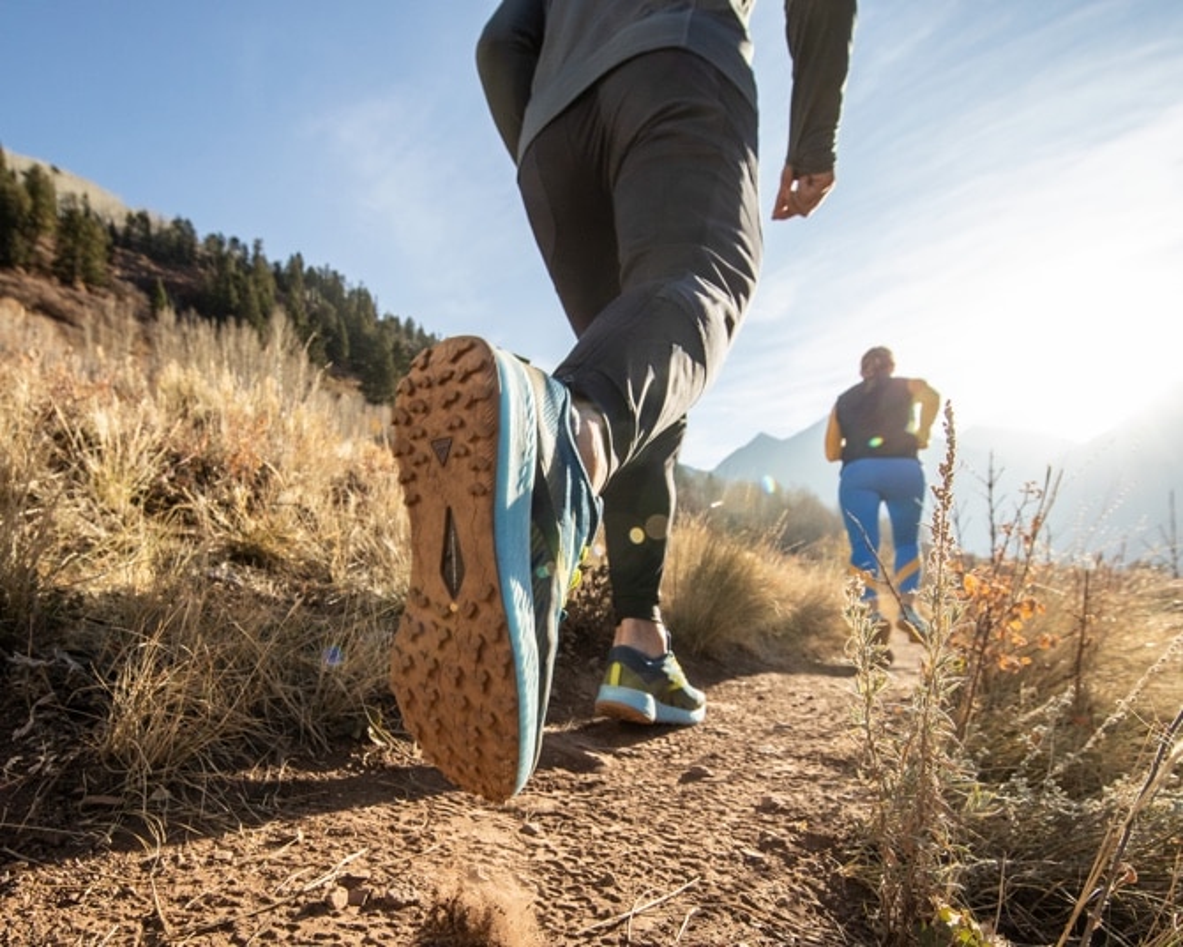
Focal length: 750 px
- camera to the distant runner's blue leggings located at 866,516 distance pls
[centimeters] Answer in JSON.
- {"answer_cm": 438}
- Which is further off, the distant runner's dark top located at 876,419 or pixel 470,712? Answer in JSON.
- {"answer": "distant runner's dark top located at 876,419"}
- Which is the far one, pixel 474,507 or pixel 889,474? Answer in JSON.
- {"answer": "pixel 889,474"}
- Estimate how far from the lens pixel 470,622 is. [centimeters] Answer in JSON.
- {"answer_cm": 128}
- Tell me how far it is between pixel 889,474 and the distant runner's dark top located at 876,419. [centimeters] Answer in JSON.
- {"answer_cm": 35}
